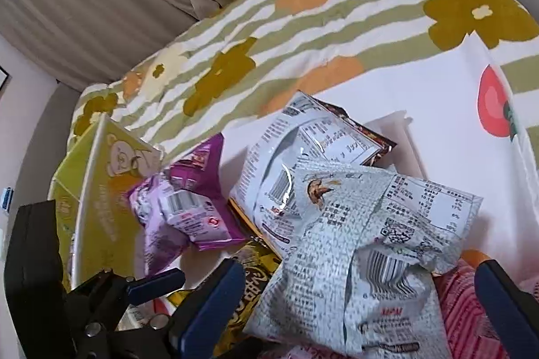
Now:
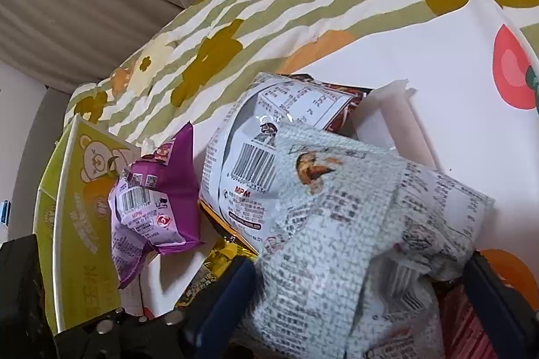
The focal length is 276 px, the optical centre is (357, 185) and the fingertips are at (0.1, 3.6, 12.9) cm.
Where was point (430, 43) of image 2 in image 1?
[428, 78]
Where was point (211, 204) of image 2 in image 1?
[244, 210]
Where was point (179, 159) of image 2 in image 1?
[210, 166]
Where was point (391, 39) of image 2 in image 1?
[395, 73]
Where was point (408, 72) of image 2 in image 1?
[406, 104]
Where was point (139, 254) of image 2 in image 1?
[177, 251]
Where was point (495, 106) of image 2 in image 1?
[476, 133]
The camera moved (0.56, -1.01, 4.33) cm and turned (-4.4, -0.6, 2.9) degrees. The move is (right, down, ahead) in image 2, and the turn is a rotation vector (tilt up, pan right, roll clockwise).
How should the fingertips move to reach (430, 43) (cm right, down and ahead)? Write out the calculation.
Match in image 1: (428, 78)
Lens distortion: too large to triangulate
Estimated depth ≈ 20.0 cm
Right of the camera ≈ 6.0 cm
Down from the camera ≈ -11.7 cm
Offset = (right, down, depth) - fingertips = (6.0, -11.7, 20.0) - (0.1, 3.6, 12.9) = (5.9, -15.3, 7.1) cm
Between the fingers? no
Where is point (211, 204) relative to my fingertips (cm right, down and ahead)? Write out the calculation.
Match in image 1: (244, 210)
Lens distortion: too large to triangulate
Estimated depth ≈ 16.1 cm
Right of the camera ≈ -9.5 cm
Down from the camera ≈ 1.3 cm
Offset = (right, down, depth) - fingertips = (-9.5, 1.3, 16.1) - (0.1, 3.6, 12.9) = (-9.6, -2.3, 3.2) cm
Between the fingers? no
